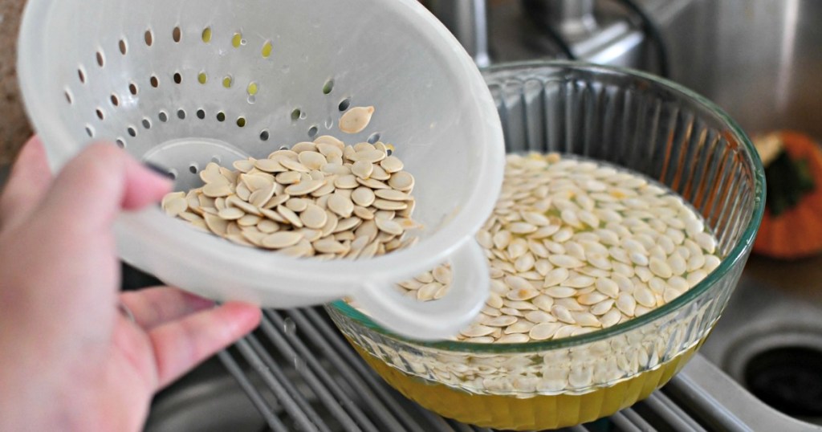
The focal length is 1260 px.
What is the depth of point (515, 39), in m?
0.963
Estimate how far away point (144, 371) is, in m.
0.547
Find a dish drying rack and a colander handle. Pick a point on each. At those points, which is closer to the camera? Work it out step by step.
Dish drying rack: at (361, 401), depth: about 66.7 cm
Colander handle: at (438, 309), depth: about 52.3 cm
Depths: 52.3 < 66.7
Answer: colander handle
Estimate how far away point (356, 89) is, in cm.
61.1
